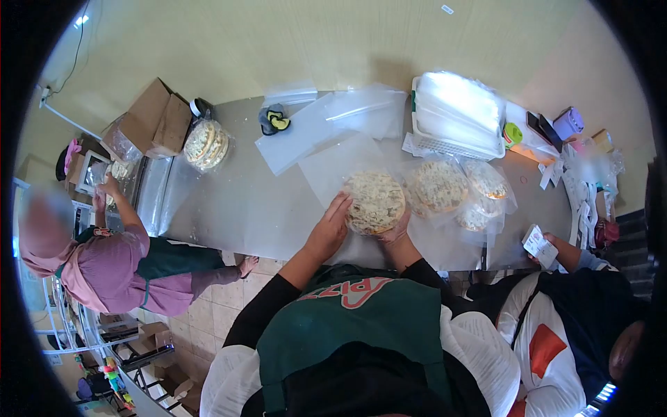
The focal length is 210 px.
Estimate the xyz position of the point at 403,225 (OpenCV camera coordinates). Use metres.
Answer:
(0.145, 0.032, 0.453)

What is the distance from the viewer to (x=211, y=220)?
63.8cm

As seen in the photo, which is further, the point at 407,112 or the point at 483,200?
the point at 407,112

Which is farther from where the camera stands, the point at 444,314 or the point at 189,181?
the point at 189,181

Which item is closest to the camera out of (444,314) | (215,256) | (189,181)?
(444,314)

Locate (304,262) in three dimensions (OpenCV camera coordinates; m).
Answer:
(-0.064, 0.101, 0.403)

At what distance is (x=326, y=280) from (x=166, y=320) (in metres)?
2.063

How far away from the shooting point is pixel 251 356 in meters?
0.212

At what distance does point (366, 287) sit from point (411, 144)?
1.613 ft

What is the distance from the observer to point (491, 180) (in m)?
0.501

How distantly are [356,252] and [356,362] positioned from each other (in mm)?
499

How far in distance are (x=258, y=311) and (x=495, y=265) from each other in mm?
669

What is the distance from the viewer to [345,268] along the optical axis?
18.91 inches

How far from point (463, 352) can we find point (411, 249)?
28.6 centimetres

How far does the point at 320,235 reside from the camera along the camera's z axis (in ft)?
1.336

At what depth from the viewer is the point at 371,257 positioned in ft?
2.076

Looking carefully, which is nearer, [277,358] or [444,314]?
[277,358]

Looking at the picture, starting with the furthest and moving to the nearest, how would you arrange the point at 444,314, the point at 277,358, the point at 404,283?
1. the point at 404,283
2. the point at 444,314
3. the point at 277,358

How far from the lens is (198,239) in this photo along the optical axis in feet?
2.063

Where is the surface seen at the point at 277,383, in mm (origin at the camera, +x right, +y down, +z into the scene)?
(-61, 175, 156)

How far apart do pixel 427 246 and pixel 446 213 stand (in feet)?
0.354

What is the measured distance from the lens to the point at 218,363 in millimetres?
200

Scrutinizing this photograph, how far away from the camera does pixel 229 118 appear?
0.715 meters
